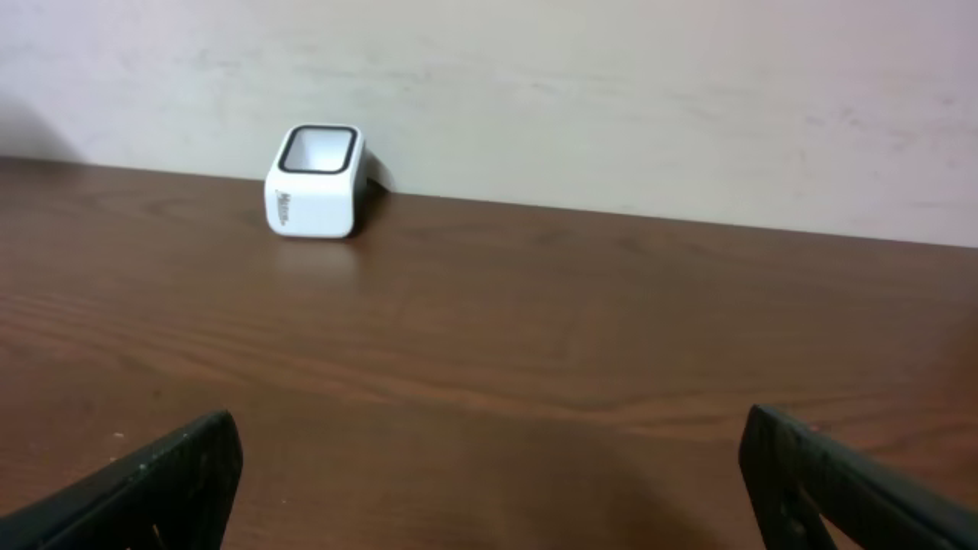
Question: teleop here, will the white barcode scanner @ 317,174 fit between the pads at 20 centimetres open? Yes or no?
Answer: Yes

